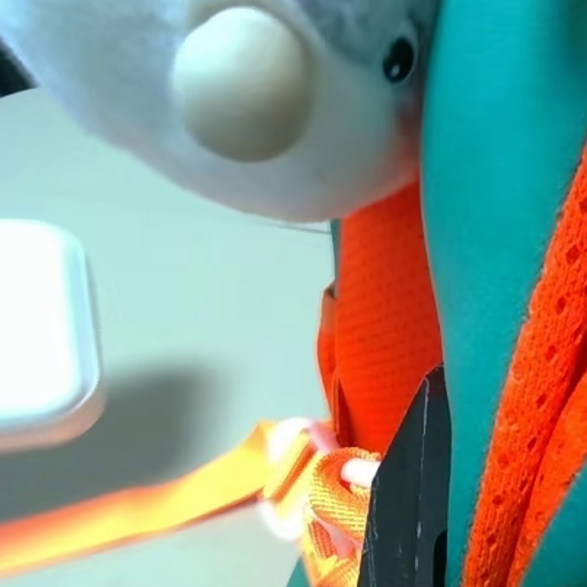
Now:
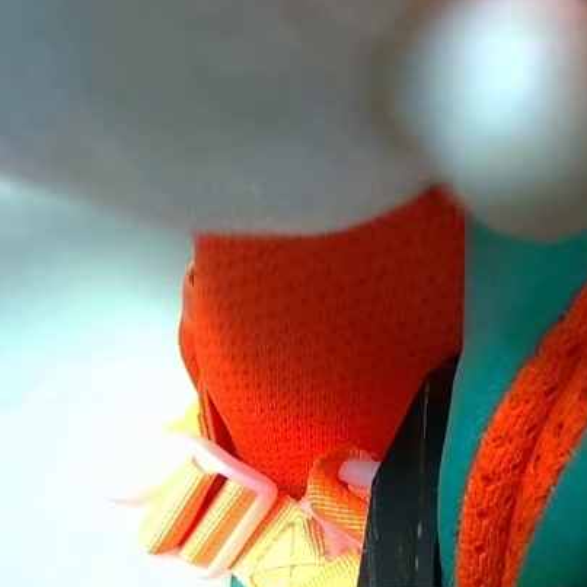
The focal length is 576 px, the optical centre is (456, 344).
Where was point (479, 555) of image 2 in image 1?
moved
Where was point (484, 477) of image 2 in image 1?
moved
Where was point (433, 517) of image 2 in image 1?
on the gripper
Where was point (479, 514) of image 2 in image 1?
moved
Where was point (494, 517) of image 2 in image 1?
moved
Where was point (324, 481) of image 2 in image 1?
moved
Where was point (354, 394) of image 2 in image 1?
out of view
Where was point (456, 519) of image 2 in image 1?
moved
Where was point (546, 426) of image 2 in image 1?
moved
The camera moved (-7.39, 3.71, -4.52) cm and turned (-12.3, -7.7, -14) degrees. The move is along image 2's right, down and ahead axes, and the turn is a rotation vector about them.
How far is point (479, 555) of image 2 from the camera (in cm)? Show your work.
Match in image 1: it moved, so can't triangulate
Depth ≈ 7.2 cm
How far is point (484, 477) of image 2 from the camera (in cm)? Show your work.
Match in image 1: it moved, so can't triangulate
Depth ≈ 7.2 cm
